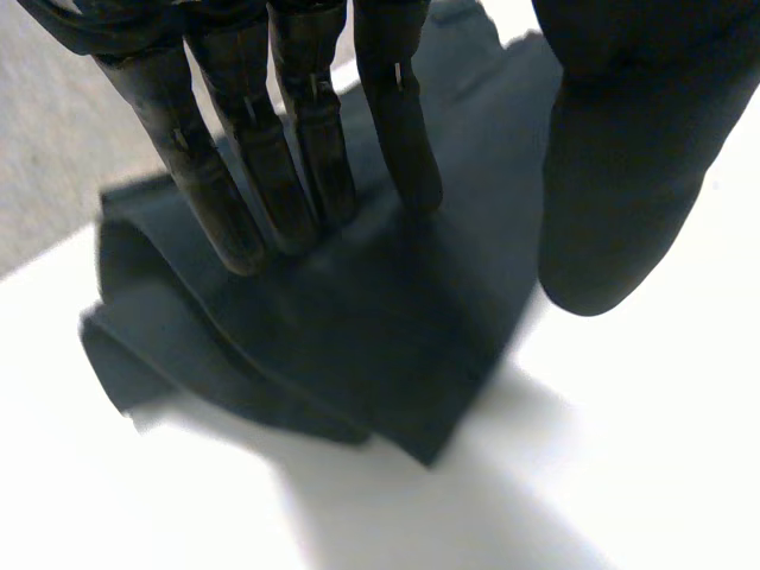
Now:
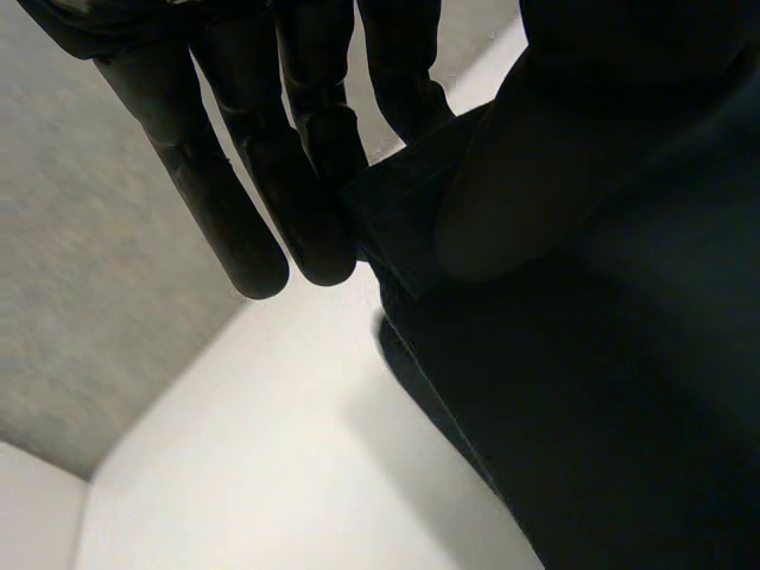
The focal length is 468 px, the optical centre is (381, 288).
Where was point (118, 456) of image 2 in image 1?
out of view
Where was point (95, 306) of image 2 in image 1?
out of view
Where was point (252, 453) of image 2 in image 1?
[92, 393]
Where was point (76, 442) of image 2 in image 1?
out of view
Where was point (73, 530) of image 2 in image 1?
out of view
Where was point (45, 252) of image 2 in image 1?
out of view
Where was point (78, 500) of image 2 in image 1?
out of view
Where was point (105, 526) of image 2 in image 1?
out of view
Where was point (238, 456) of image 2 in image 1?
[77, 396]
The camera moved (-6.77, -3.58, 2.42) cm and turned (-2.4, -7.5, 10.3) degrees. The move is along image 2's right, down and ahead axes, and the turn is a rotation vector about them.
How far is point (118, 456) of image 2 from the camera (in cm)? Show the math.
Match in image 1: out of view, so can't triangulate
Depth by eye ≈ 62.1 cm
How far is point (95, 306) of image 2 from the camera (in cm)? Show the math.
Match in image 1: out of view, so can't triangulate
Depth by eye ≈ 60.1 cm
